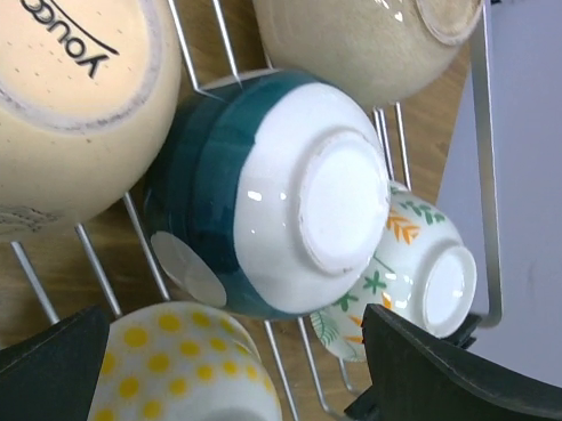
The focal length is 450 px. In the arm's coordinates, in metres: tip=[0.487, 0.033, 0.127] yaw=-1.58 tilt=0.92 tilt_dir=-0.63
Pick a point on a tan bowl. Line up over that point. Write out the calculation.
Tan bowl: pixel (375, 25)
Spot straight below the gripper: (111, 267)
Error right in the image ≈ 0.084 m
Error up in the image ≈ 0.109 m
Image right, in the arm's axes = (cos(yaw), sin(yaw)) = (cos(-1.58), sin(-1.58)) = (-0.009, -1.000)
Image up, in the arm's axes = (-sin(yaw), cos(yaw)) = (1.000, -0.009)
Move = error right × image right + error up × image up = 0.084 × (-0.009, -1.000) + 0.109 × (1.000, -0.009) = (0.108, -0.085) m
Target = tip + move = (0.487, 0.033) + (0.108, -0.085) = (0.595, -0.052) m
Distance to move = √(0.108² + (-0.085)²) = 0.137 m
Lined up before the move (within 0.02 m)? 0.137 ≥ 0.02, so no
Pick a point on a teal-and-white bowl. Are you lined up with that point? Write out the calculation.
Teal-and-white bowl: pixel (259, 196)
Spot straight below the gripper: (111, 267)
Error right in the image ≈ 0.019 m
Error up in the image ≈ 0.038 m
Image right, in the arm's axes = (cos(yaw), sin(yaw)) = (cos(-1.58), sin(-1.58)) = (-0.009, -1.000)
Image up, in the arm's axes = (-sin(yaw), cos(yaw)) = (1.000, -0.009)
Move = error right × image right + error up × image up = 0.019 × (-0.009, -1.000) + 0.038 × (1.000, -0.009) = (0.038, -0.019) m
Target = tip + move = (0.487, 0.033) + (0.038, -0.019) = (0.525, 0.014) m
Distance to move = √(0.038² + (-0.019)²) = 0.042 m
Lined up (within 0.02 m)? 0.042 ≥ 0.02, so no
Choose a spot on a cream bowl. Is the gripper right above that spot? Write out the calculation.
Cream bowl: pixel (19, 81)
Spot straight below the gripper: (111, 267)
Error right in the image ≈ -0.059 m
Error up in the image ≈ 0.067 m
Image right, in the arm's axes = (cos(yaw), sin(yaw)) = (cos(-1.58), sin(-1.58)) = (-0.009, -1.000)
Image up, in the arm's axes = (-sin(yaw), cos(yaw)) = (1.000, -0.009)
Move = error right × image right + error up × image up = -0.059 × (-0.009, -1.000) + 0.067 × (1.000, -0.009) = (0.068, 0.058) m
Target = tip + move = (0.487, 0.033) + (0.068, 0.058) = (0.555, 0.091) m
Distance to move = √(0.068² + 0.058²) = 0.089 m
Lined up (within 0.02 m)? 0.089 ≥ 0.02, so no
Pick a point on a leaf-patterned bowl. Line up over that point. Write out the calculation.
Leaf-patterned bowl: pixel (407, 276)
Spot straight below the gripper: (111, 267)
Error right in the image ≈ 0.131 m
Error up in the image ≈ -0.009 m
Image right, in the arm's axes = (cos(yaw), sin(yaw)) = (cos(-1.58), sin(-1.58)) = (-0.009, -1.000)
Image up, in the arm's axes = (-sin(yaw), cos(yaw)) = (1.000, -0.009)
Move = error right × image right + error up × image up = 0.131 × (-0.009, -1.000) + (-0.009) × (1.000, -0.009) = (-0.010, -0.131) m
Target = tip + move = (0.487, 0.033) + (-0.010, -0.131) = (0.477, -0.098) m
Distance to move = √((-0.010)² + (-0.131)²) = 0.131 m
Lined up before the move (within 0.02 m)? 0.131 ≥ 0.02, so no
